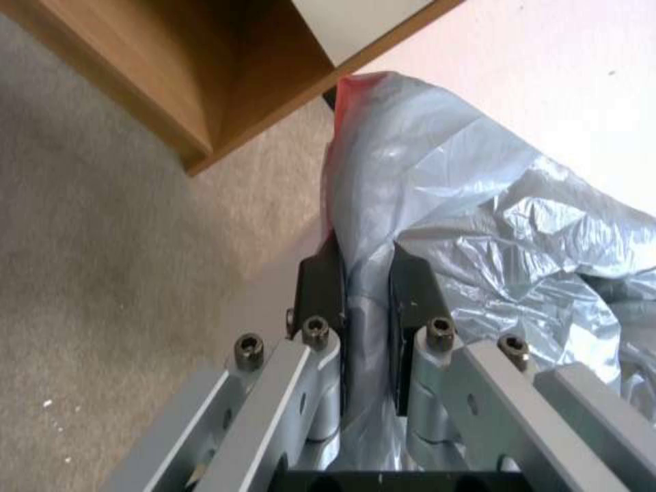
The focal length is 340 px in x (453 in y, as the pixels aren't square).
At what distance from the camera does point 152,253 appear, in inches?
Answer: Looks like 17.2 in.
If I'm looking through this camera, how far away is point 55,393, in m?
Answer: About 0.339 m from the camera.
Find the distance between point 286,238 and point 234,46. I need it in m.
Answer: Estimated: 0.278 m.
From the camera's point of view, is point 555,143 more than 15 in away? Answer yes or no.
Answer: yes
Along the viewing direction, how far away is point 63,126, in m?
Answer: Roughly 0.375 m.
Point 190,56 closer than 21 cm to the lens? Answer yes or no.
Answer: no
